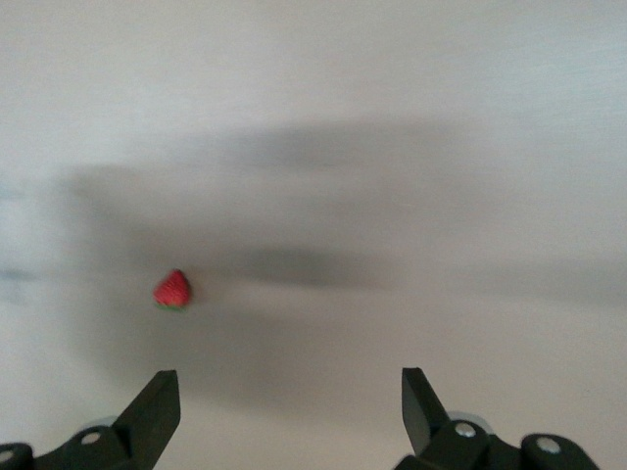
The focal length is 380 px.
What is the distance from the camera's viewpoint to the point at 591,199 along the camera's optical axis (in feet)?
0.806

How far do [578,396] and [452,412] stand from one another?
0.095 m

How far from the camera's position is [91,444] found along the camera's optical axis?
100 mm

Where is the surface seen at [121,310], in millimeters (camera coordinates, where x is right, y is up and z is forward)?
(-213, -82, 413)

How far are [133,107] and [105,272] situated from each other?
18.1 centimetres

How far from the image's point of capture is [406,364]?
0.323 m

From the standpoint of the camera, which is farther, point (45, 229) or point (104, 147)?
point (45, 229)

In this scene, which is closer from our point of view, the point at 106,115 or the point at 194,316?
the point at 106,115

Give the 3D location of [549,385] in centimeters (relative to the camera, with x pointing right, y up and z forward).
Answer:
(18.0, -11.5, 29.0)

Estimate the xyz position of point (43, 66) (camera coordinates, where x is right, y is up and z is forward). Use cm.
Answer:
(-25.5, 16.0, 35.1)

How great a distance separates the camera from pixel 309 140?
11.56 inches

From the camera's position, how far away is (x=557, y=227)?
0.842 ft

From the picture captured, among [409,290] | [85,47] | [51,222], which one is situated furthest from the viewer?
[51,222]

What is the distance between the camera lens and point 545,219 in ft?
0.846

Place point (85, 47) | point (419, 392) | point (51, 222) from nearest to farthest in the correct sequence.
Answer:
point (419, 392) < point (85, 47) < point (51, 222)

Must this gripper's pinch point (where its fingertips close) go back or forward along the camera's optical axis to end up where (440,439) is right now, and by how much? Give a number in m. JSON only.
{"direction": "back", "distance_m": 0.063}

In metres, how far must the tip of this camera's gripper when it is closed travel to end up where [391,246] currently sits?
0.160

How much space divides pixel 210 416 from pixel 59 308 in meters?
0.221

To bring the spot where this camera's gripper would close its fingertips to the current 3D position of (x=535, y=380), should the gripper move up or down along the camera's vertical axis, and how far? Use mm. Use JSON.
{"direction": "down", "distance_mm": 52}

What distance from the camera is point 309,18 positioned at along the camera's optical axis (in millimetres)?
268

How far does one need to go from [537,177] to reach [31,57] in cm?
44.5

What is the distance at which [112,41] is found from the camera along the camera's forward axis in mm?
321

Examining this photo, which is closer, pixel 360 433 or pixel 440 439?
pixel 440 439

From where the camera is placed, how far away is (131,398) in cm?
45.1

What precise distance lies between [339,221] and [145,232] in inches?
7.76

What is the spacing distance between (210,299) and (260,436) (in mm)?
162

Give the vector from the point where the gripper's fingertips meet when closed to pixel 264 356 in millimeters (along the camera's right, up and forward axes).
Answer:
(-40, -58, 207)
